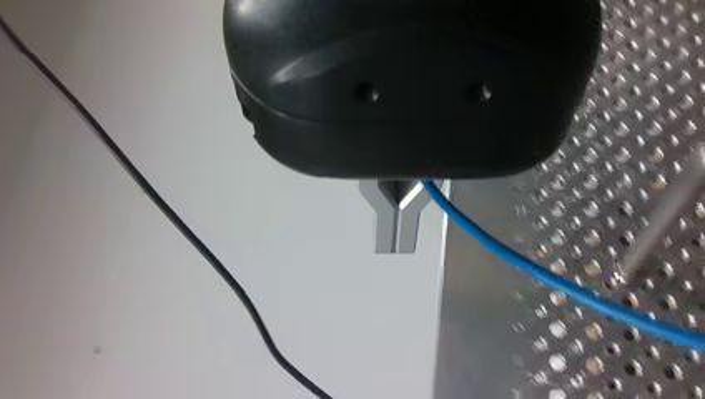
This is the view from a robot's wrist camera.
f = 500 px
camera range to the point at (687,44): 14.0 inches
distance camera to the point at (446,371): 12.5 inches
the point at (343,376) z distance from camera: 13.3 inches
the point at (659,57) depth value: 14.1 inches
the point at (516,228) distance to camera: 13.4 inches
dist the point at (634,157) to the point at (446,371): 7.4 inches
